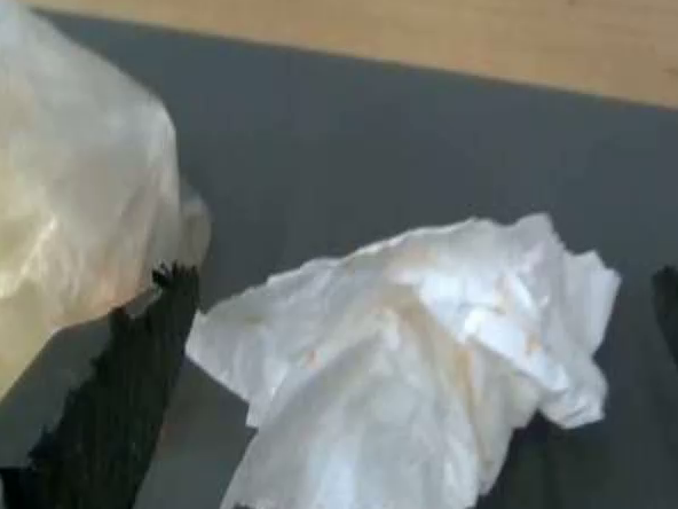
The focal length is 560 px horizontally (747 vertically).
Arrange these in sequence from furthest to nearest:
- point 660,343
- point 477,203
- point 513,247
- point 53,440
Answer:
point 477,203 → point 660,343 → point 513,247 → point 53,440

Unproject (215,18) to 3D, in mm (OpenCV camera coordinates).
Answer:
(-52, -75, 246)

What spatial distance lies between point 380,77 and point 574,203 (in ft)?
0.270

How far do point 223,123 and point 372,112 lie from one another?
5.4 cm

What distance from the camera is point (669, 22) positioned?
254mm

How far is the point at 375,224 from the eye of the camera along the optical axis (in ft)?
0.589

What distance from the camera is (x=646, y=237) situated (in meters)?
0.179

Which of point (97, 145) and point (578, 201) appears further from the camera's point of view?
point (578, 201)

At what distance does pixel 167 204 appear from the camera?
0.132 meters

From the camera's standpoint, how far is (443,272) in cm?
11.1

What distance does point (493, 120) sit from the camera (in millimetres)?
209

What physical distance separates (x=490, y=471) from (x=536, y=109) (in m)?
0.133

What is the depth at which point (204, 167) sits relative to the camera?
192 mm

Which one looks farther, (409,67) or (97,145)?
(409,67)

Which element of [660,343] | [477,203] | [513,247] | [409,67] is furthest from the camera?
[409,67]

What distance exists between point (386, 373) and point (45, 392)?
0.061m

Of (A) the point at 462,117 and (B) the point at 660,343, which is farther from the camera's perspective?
(A) the point at 462,117

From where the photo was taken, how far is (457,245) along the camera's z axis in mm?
110

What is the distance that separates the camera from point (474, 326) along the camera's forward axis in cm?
11.2

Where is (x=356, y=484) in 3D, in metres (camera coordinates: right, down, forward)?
(0.004, 0.036, 0.115)

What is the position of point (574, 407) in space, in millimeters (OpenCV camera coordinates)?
(48, 23, 109)

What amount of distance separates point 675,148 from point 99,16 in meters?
0.233

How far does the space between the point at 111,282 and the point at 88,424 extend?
0.039 m
